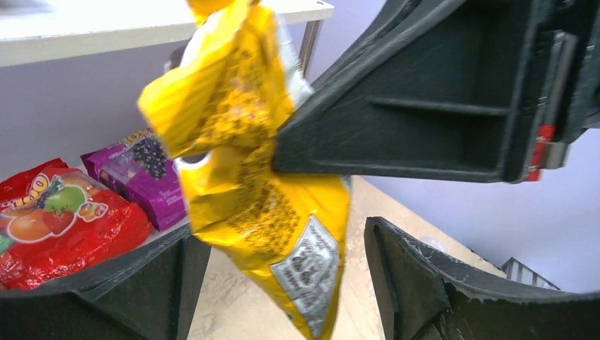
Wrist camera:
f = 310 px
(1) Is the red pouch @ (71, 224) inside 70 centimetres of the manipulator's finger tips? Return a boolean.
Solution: True
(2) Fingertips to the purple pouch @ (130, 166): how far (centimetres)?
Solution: I'd put it at 35.2 centimetres.
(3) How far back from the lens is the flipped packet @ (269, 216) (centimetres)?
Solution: About 8.7 centimetres.
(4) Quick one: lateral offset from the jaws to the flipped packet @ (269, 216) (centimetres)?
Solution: From here, 0.2 centimetres to the left.
